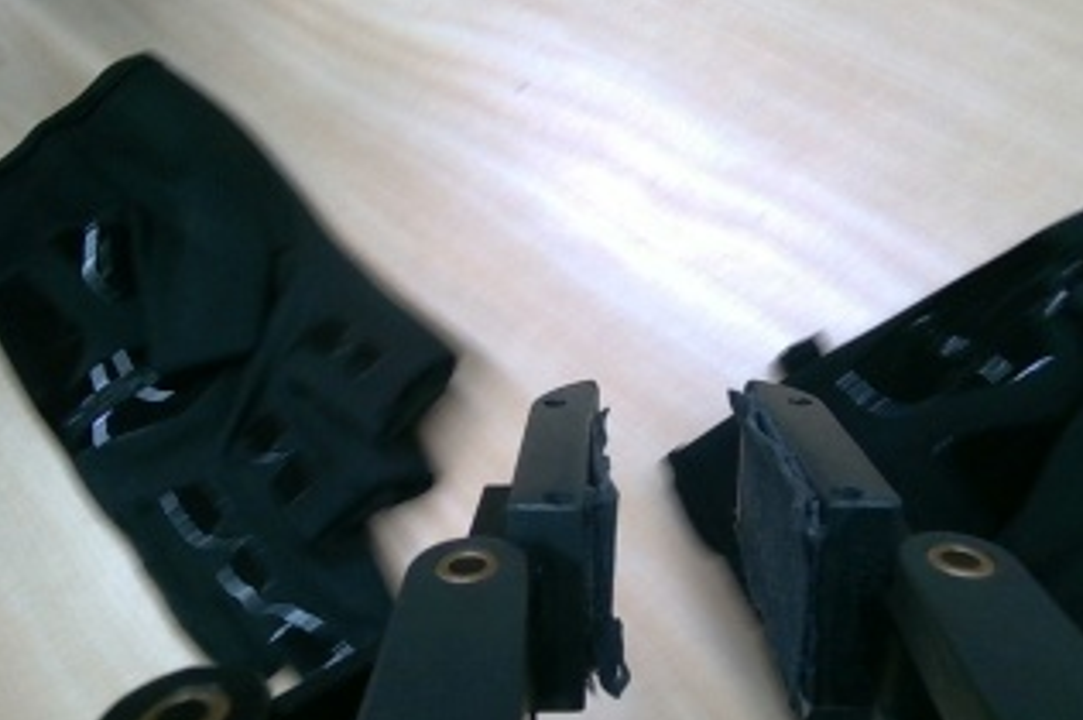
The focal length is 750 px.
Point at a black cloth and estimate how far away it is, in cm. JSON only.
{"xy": [234, 378], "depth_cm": 20.0}
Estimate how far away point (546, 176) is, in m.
0.226
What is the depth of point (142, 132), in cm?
24.2
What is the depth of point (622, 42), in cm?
24.1
